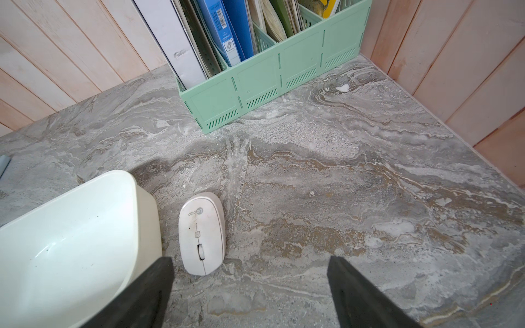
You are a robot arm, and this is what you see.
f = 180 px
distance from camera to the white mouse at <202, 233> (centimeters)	23.1
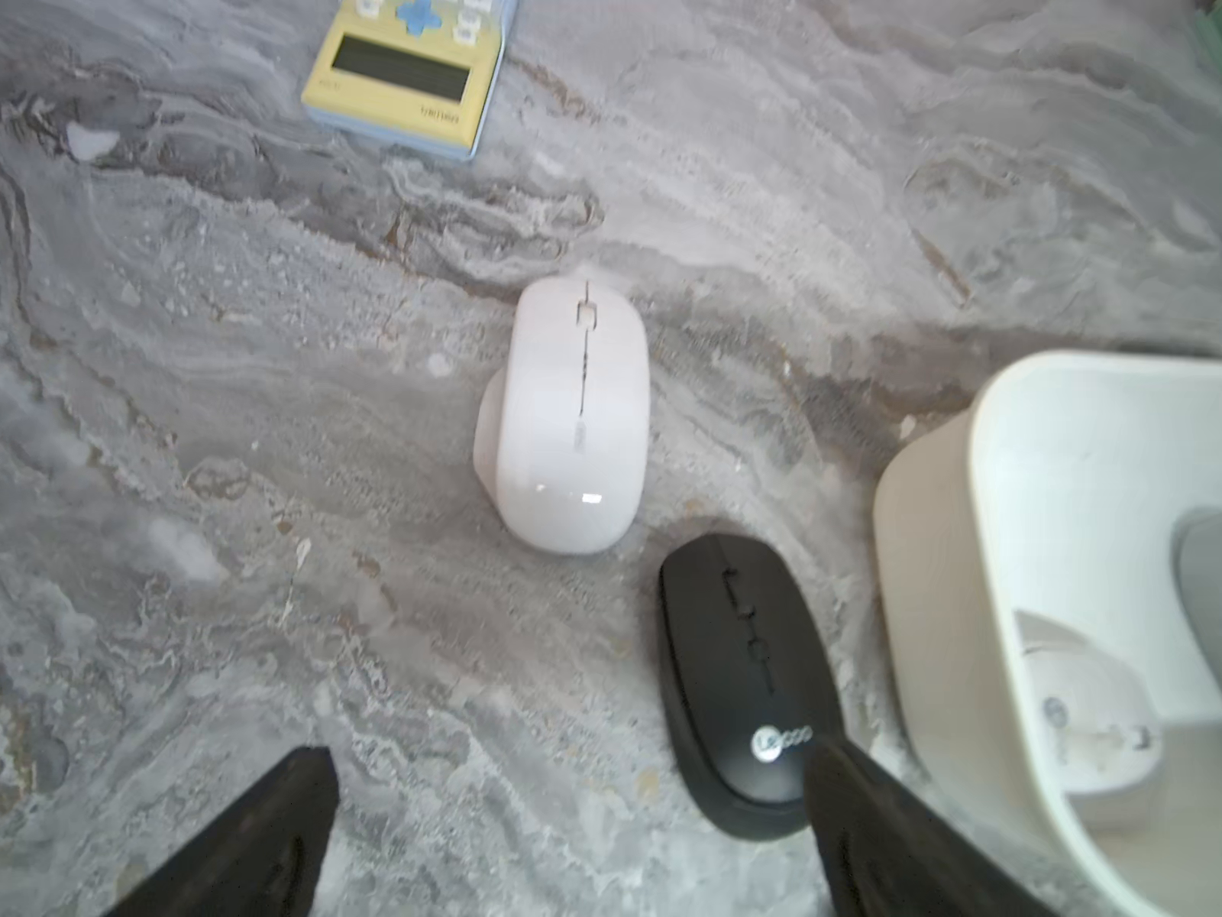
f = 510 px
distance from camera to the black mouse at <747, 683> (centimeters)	17.1
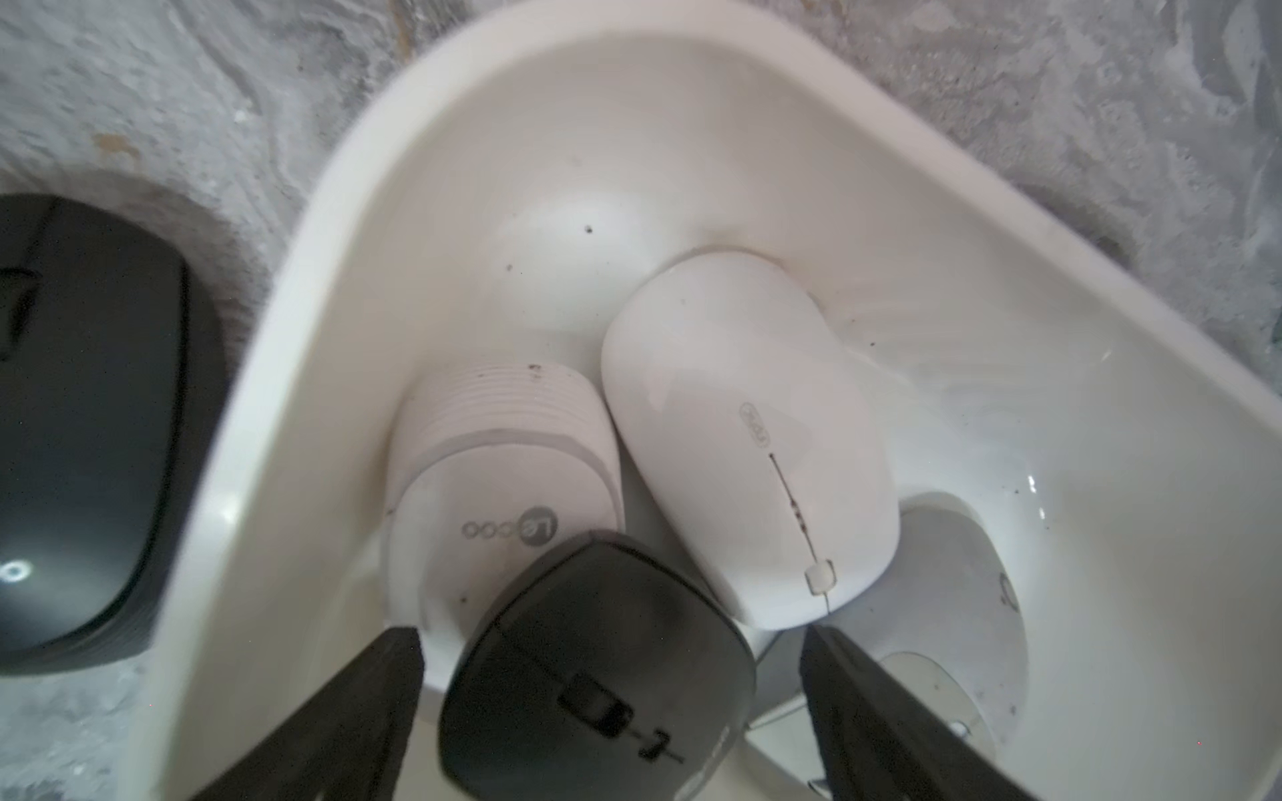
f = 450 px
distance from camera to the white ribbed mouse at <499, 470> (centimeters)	9.7
